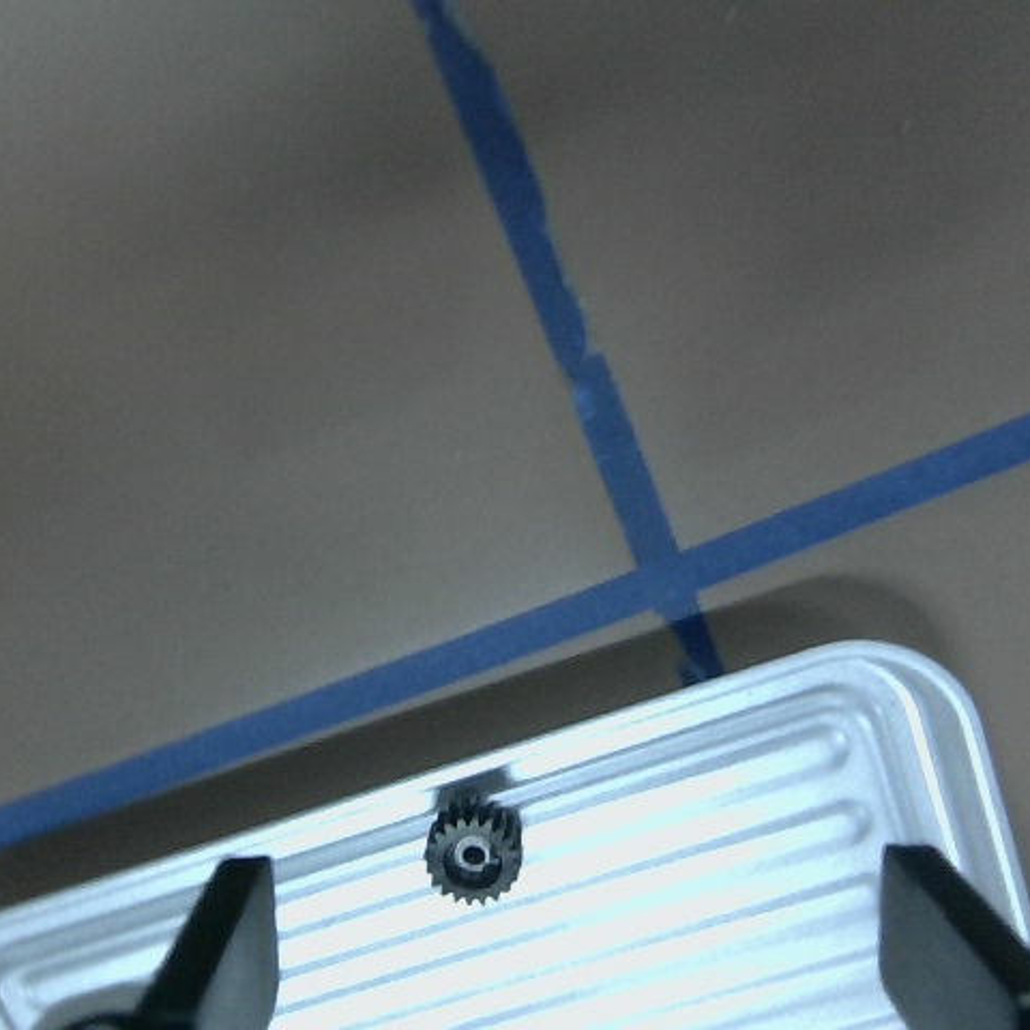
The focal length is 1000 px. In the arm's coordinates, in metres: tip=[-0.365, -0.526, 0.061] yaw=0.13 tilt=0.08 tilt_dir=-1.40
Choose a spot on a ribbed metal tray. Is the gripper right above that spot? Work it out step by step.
Ribbed metal tray: pixel (711, 825)
Going straight down, the gripper lands at: (549, 712)
Error right in the image: about 0.037 m
Error up in the image: about -0.028 m
Image right, in the arm's axes = (cos(yaw), sin(yaw)) = (cos(0.13), sin(0.13)) = (0.992, 0.130)
Image up, in the arm's axes = (-sin(yaw), cos(yaw)) = (-0.130, 0.992)
Move = error right * image right + error up * image up = 0.037 * (0.992, 0.130) + (-0.028) * (-0.130, 0.992) = (0.040, -0.023) m
New position = tip + move = (-0.365, -0.526) + (0.040, -0.023) = (-0.325, -0.549) m
Distance to move = sqrt(0.040^2 + (-0.023)^2) = 0.046 m
Lined up (within 0.02 m)? 0.046 >= 0.02, so no
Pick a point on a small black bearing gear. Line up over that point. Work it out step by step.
Small black bearing gear: pixel (477, 835)
Going straight down, the gripper lands at: (549, 712)
Error right in the image: about -0.016 m
Error up in the image: about -0.023 m
Image right, in the arm's axes = (cos(yaw), sin(yaw)) = (cos(0.13), sin(0.13)) = (0.992, 0.130)
Image up, in the arm's axes = (-sin(yaw), cos(yaw)) = (-0.130, 0.992)
Move = error right * image right + error up * image up = -0.016 * (0.992, 0.130) + (-0.023) * (-0.130, 0.992) = (-0.013, -0.025) m
New position = tip + move = (-0.365, -0.526) + (-0.013, -0.025) = (-0.378, -0.551) m
Distance to move = sqrt((-0.013)^2 + (-0.025)^2) = 0.028 m
Lined up already (within 0.02 m)? 0.028 >= 0.02, so no
